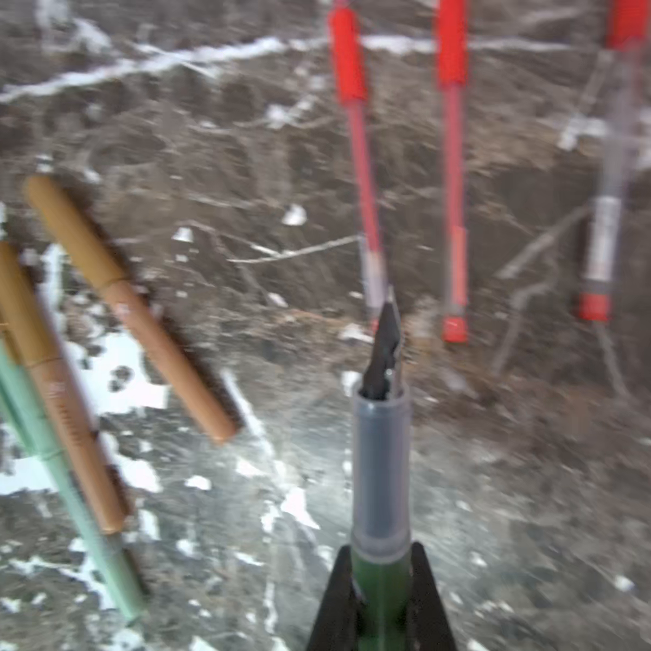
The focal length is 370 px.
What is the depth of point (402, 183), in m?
0.141
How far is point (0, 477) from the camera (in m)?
0.191
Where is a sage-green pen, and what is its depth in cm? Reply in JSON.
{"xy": [8, 383], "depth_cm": 16.9}
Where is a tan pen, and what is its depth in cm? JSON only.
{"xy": [70, 229], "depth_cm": 15.8}
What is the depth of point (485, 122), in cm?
13.4
